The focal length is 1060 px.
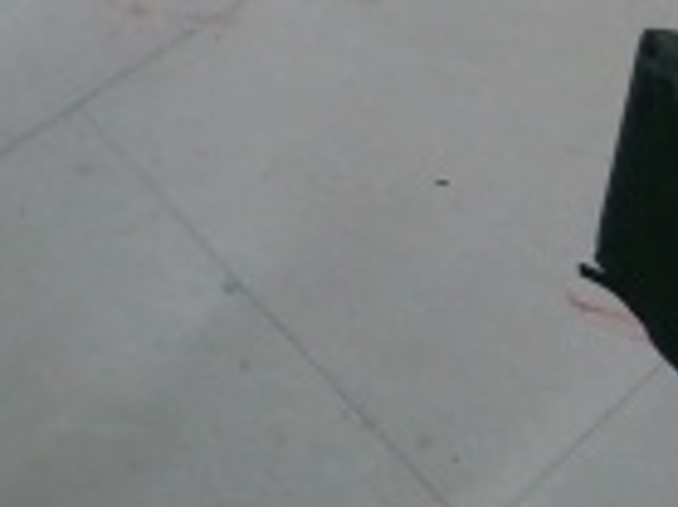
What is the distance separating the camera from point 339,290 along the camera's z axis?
6.63 inches

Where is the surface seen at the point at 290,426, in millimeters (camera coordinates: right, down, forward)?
(-8, 25, 157)

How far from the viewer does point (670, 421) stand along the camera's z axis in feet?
0.543

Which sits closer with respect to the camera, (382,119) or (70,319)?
(70,319)

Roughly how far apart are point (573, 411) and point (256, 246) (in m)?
0.053

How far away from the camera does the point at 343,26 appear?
0.193 metres

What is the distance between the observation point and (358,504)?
154 mm

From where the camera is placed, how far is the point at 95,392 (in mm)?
155

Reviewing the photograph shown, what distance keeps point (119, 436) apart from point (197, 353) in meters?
0.017

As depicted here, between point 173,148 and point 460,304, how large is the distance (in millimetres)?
53

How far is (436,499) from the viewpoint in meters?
0.156

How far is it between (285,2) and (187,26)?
1.9cm

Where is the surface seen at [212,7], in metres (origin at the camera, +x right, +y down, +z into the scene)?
(-0.023, -0.045, 0.191)

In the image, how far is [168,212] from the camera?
171mm

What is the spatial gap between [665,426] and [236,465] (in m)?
0.063

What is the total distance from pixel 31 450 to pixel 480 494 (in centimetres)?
6.4

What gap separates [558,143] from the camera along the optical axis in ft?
0.611

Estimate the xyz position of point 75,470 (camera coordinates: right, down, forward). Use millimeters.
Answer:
(-38, 31, 149)

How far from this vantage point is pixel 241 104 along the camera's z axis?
0.182m

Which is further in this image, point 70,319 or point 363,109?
point 363,109
